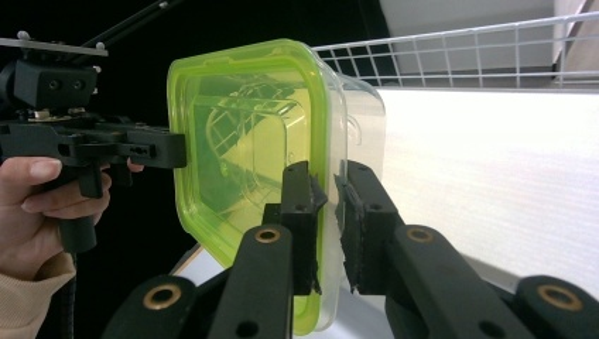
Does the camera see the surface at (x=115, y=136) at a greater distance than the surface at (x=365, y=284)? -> Yes
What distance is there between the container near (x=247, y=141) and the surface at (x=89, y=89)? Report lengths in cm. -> 16.0 centimetres
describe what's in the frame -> Black gripper jaws are at the edge of a clear plastic container with a green lid, with a hand holding another black gripper device on the left and a white surface and wire rack on the right.
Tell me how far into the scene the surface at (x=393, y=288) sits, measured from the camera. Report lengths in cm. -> 7.0 centimetres
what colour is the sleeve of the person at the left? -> The sleeve is beige.
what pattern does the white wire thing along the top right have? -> It has an open grid of thin crossing wires.
